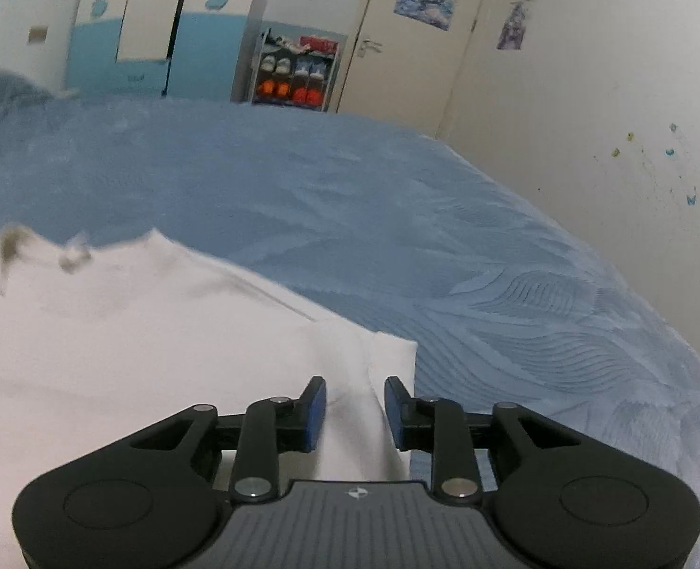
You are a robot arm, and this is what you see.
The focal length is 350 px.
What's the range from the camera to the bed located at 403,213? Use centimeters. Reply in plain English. The camera sees the bed located at 403,213 at a depth of 39.0 centimeters.
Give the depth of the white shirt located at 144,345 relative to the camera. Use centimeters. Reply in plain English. The camera sees the white shirt located at 144,345 at a depth of 16.4 centimeters.
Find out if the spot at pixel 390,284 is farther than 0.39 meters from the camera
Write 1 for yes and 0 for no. 0
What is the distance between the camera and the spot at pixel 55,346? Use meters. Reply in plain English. Measured from the camera, the spot at pixel 55,346 is 0.145 meters away.
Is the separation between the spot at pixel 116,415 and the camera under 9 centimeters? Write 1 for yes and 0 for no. 0
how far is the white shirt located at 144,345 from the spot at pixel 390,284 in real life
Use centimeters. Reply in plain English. The real-world distance between the spot at pixel 390,284 and the white shirt located at 144,345 is approximately 17.6 centimeters.
